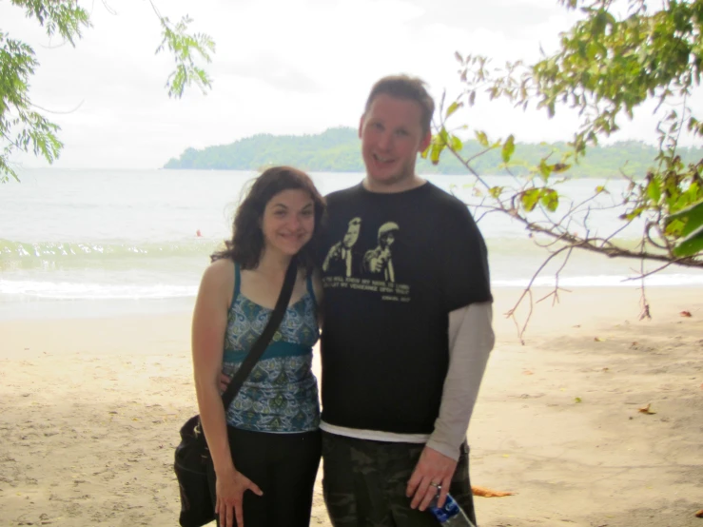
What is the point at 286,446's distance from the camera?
2445mm

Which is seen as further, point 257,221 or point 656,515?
point 656,515

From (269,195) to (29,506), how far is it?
2.75 meters

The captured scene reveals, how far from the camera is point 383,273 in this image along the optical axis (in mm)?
2383

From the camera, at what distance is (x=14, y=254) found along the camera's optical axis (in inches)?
836

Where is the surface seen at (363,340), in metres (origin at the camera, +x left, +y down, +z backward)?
(-0.04, 0.24, -2.39)

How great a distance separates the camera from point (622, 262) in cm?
2081

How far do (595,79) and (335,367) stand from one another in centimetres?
337

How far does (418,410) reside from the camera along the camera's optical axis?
239 centimetres

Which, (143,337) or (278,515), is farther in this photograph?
(143,337)

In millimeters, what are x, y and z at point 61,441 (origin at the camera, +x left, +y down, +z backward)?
(1996, 1227, -5352)

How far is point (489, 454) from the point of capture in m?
5.14

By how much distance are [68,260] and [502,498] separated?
1837 centimetres

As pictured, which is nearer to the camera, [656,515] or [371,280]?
[371,280]

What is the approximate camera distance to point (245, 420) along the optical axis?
8.02 ft

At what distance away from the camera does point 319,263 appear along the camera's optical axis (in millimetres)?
2574

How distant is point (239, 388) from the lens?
7.95 ft

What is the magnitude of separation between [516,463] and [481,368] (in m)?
2.84

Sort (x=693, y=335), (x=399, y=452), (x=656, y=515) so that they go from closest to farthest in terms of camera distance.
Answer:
(x=399, y=452) < (x=656, y=515) < (x=693, y=335)

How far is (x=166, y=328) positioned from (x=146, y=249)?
13.3 metres

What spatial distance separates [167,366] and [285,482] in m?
5.68

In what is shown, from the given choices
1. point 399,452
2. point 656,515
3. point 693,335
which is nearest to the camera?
point 399,452

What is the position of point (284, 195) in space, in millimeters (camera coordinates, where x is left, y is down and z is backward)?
(217, -222, -2533)
